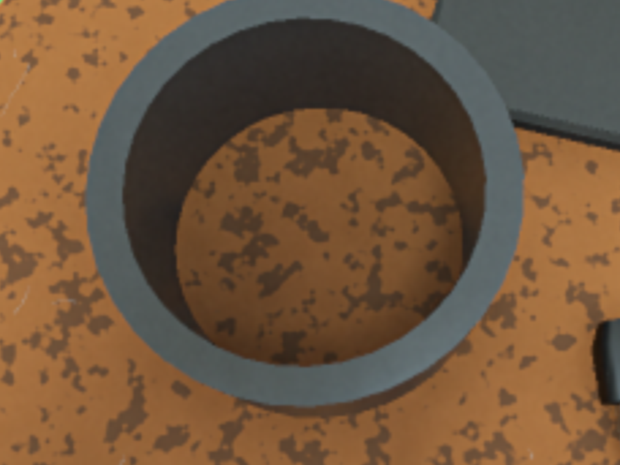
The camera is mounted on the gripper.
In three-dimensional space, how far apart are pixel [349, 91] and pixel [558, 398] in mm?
95 millimetres
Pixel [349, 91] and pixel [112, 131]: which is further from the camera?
Pixel [349, 91]
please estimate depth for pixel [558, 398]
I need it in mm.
208 millimetres
